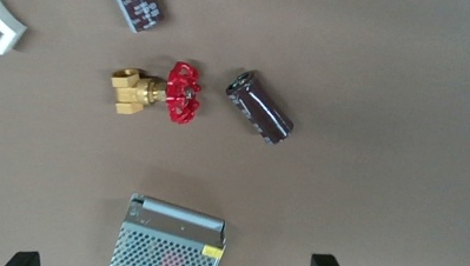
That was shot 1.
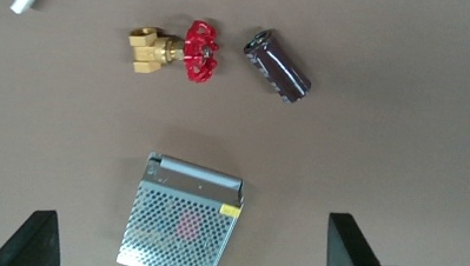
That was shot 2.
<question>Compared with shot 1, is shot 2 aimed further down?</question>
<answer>yes</answer>
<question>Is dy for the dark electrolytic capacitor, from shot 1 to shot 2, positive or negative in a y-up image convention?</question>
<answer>positive</answer>
